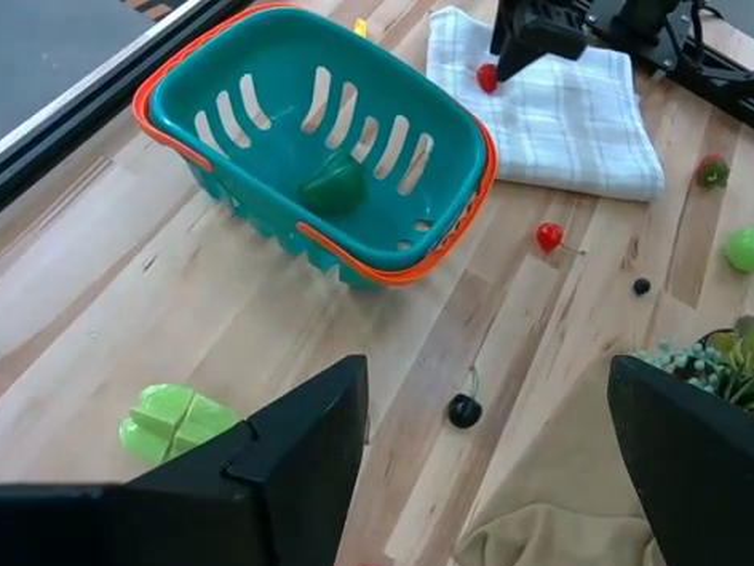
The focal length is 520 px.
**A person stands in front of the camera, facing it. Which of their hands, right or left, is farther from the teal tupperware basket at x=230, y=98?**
Left.

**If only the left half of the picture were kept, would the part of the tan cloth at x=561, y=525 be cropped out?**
Yes.

